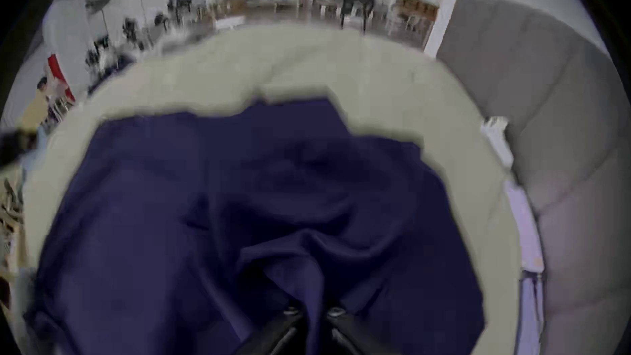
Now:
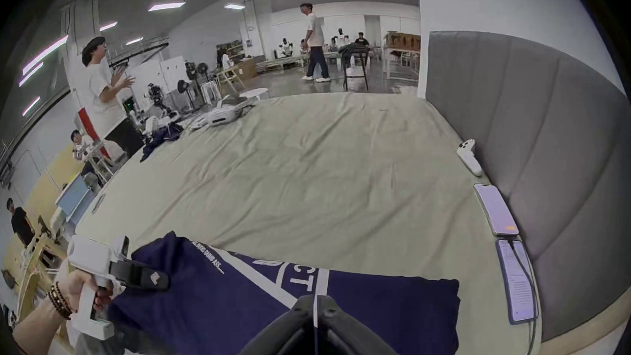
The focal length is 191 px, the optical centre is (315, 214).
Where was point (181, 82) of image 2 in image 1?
[159, 15]
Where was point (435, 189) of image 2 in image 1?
[459, 175]
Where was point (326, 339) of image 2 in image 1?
on the gripper
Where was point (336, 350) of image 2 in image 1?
on the gripper
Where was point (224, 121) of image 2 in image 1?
[174, 46]
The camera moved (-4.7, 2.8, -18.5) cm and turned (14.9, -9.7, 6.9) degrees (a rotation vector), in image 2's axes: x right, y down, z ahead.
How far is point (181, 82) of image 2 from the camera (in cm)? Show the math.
In image 1: (159, 15)
Lens distortion: too large to triangulate
Depth by eye ~ 291.7 cm
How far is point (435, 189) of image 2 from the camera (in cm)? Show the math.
In image 1: (459, 175)
Lens distortion: too large to triangulate
Depth by eye ~ 35.6 cm
